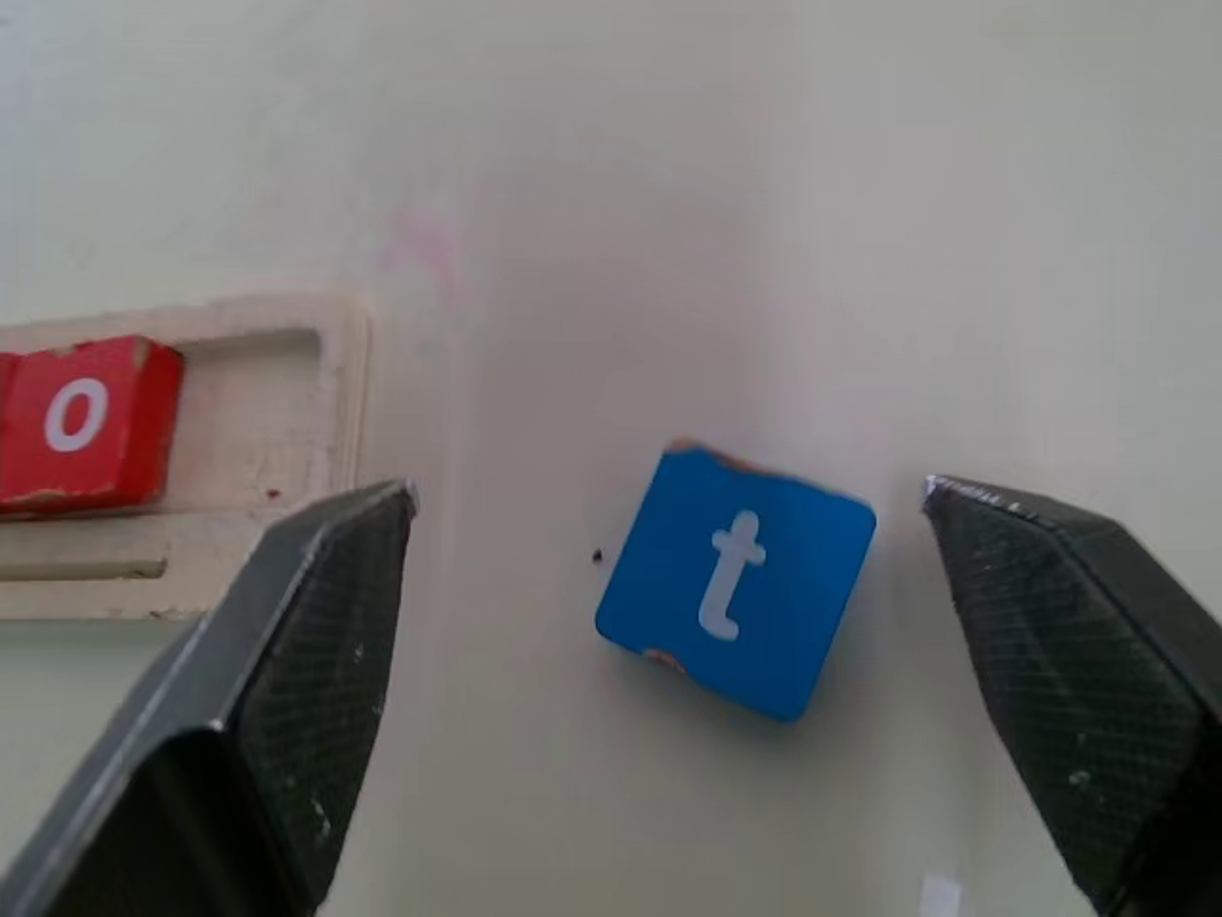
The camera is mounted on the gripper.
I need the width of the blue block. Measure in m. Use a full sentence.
To grasp the blue block, the gripper must open about 0.030 metres.
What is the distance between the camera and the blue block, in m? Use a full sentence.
The camera's distance to the blue block comes out to 0.104 metres.
